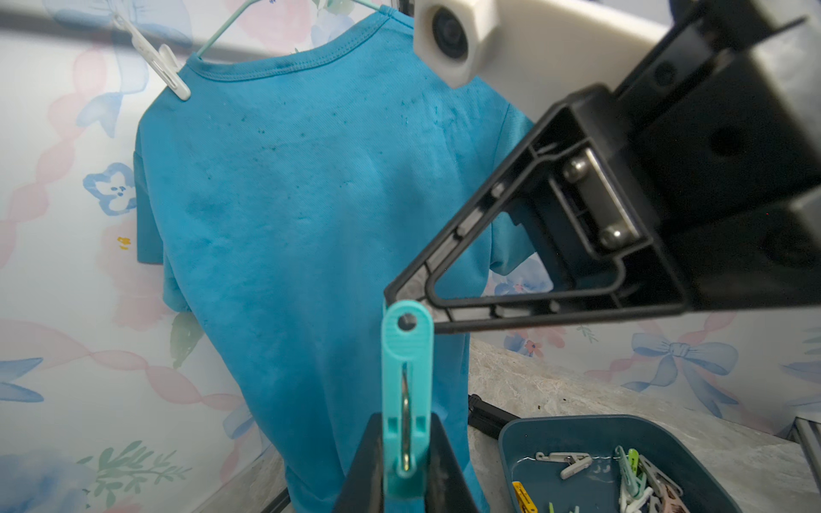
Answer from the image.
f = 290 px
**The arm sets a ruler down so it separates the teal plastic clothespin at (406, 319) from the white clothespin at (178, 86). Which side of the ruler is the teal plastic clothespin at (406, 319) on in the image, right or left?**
Right.

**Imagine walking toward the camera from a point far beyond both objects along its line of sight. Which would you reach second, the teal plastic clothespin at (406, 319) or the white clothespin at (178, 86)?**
The teal plastic clothespin.

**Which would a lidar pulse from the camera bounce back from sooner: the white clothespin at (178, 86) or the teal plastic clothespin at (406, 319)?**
The teal plastic clothespin.

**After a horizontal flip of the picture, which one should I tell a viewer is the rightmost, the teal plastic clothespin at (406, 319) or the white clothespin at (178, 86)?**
The white clothespin.

